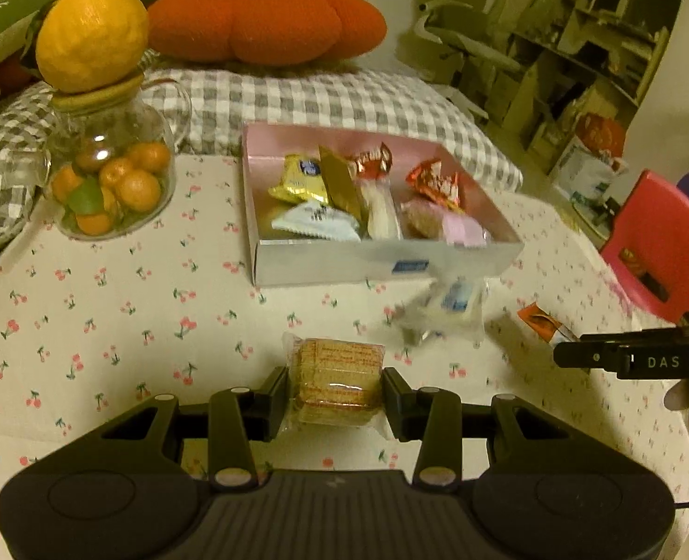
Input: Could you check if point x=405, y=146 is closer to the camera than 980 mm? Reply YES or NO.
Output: YES
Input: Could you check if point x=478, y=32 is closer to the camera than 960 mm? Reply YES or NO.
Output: NO
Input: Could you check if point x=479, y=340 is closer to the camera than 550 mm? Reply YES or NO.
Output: YES
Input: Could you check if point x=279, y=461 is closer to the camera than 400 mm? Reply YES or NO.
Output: YES
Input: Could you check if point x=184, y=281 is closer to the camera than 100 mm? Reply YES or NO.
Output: NO
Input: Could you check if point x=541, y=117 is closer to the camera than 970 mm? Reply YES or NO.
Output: NO
